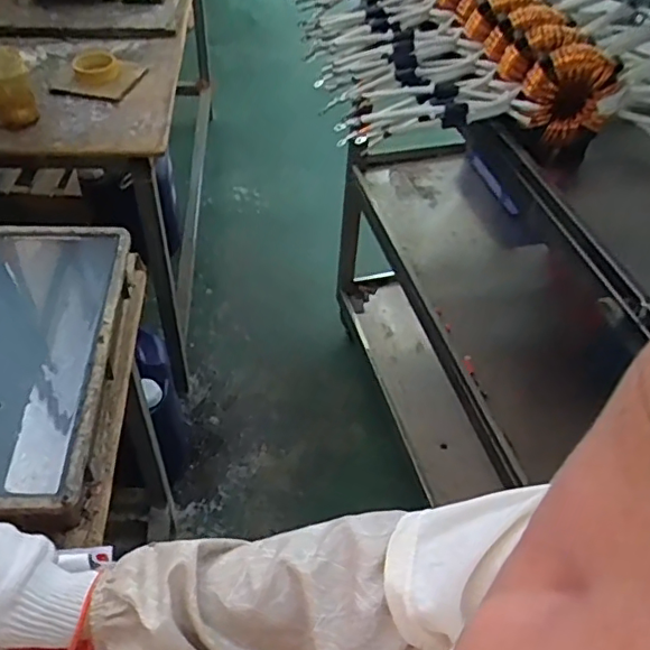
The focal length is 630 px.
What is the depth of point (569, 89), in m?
0.789
